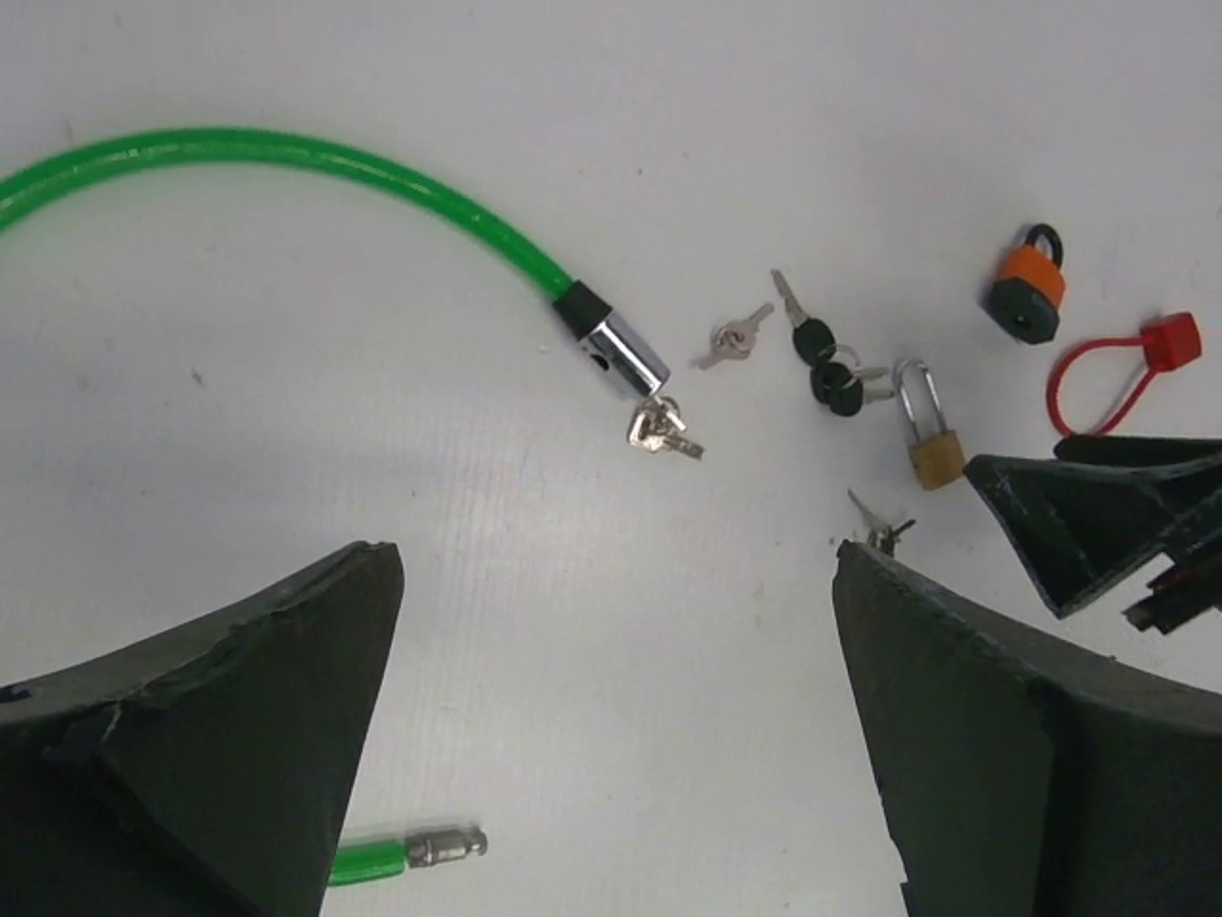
[request] Wiping the photo from its left edge toward its right edge, which gets reached sooner, the orange padlock at (1028, 287) or the key at (812, 339)?
[reply] the key
[request] If the orange padlock at (1028, 287) were spun around to face directly away from the key at (812, 339), which side of the picture would it be facing, left or right?
[reply] right
[request] Because of the brass padlock at (936, 457), which side of the frame is the safe lane, right or left?
[reply] left
[request] If the robot shifts sideways to the camera's left, does it go away from or toward the brass padlock at (936, 457)?
[reply] away from
